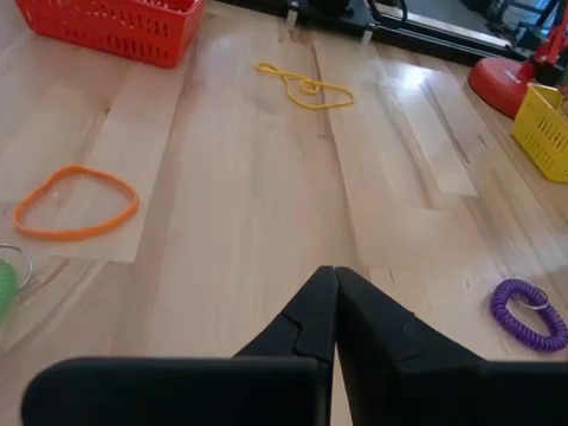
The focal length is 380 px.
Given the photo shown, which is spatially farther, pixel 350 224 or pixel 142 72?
pixel 142 72

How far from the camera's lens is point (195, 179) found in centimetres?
27.1

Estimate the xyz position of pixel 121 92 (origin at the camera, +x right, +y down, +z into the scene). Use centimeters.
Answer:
(-13.1, -9.7, 31.7)

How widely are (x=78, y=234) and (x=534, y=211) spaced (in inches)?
14.66

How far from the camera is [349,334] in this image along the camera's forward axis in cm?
8.2

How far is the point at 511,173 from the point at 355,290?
1.230 ft

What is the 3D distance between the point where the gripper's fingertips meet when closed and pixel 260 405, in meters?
0.076

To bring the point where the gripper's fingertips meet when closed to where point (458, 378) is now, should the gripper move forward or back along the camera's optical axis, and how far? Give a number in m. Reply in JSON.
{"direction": "back", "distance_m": 0.071}

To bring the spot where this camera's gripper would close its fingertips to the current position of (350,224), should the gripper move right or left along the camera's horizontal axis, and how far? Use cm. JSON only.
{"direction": "right", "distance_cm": 3.3}

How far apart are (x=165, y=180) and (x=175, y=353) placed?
0.395 feet

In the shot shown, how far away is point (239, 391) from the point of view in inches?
1.35

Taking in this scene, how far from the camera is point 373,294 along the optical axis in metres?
0.086

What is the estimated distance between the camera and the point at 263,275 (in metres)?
0.229

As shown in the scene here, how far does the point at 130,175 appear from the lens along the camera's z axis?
10.17 inches

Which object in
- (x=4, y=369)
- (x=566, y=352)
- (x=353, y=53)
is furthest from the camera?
(x=353, y=53)

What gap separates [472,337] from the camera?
0.233 meters

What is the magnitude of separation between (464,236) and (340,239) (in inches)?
4.36

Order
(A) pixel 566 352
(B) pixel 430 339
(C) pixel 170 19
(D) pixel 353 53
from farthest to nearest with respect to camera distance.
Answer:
(D) pixel 353 53
(C) pixel 170 19
(A) pixel 566 352
(B) pixel 430 339

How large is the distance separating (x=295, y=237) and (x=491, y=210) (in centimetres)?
19.4

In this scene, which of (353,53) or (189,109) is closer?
(189,109)

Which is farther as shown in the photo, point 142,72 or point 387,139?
point 387,139

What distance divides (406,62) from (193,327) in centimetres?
47.2

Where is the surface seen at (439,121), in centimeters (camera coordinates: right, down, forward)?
(17.6, -10.3, 42.4)

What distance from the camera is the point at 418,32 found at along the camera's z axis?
59.0cm

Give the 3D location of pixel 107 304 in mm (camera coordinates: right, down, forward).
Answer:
(-88, 46, 196)

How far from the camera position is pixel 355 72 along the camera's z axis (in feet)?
1.495

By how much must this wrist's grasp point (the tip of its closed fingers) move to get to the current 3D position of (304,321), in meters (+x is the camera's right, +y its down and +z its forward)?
(-0.012, 0.001, -0.037)
